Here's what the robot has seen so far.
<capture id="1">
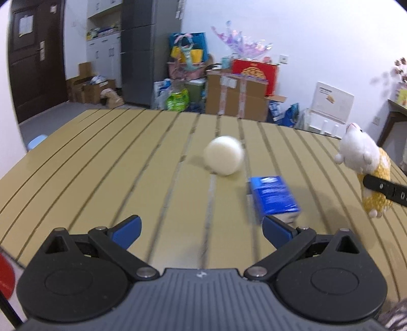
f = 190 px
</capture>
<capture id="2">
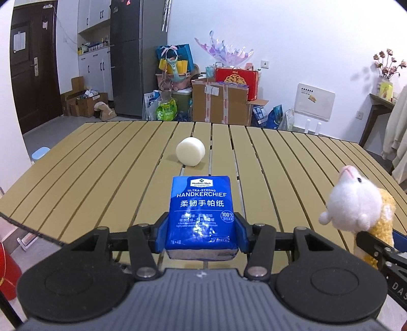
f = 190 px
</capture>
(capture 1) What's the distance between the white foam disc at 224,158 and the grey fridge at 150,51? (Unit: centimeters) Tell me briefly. Best guess: 190.9 centimetres.
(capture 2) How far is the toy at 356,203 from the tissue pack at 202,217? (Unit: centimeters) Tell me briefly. 13.5 centimetres
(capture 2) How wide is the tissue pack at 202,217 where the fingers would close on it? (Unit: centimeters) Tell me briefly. That'd be about 4.9 centimetres.
